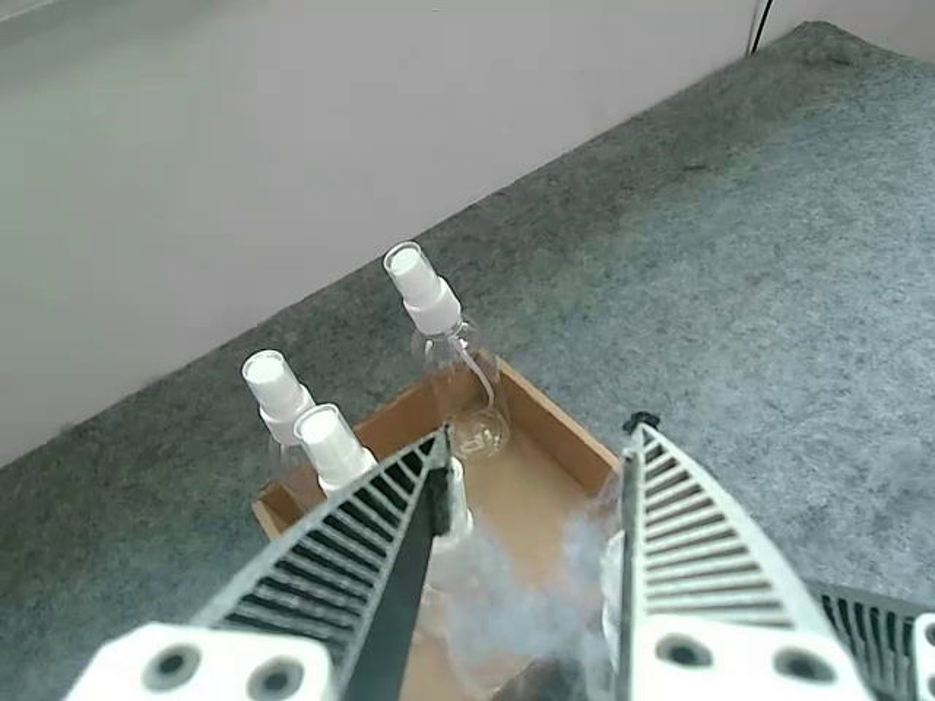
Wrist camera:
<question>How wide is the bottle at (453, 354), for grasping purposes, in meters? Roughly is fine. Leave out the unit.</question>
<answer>0.04</answer>
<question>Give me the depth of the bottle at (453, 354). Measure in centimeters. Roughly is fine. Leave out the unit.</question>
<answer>32</answer>
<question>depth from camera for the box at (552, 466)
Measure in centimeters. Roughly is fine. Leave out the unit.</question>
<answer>37</answer>
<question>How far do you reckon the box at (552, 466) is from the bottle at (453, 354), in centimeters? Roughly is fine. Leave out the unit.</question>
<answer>10</answer>
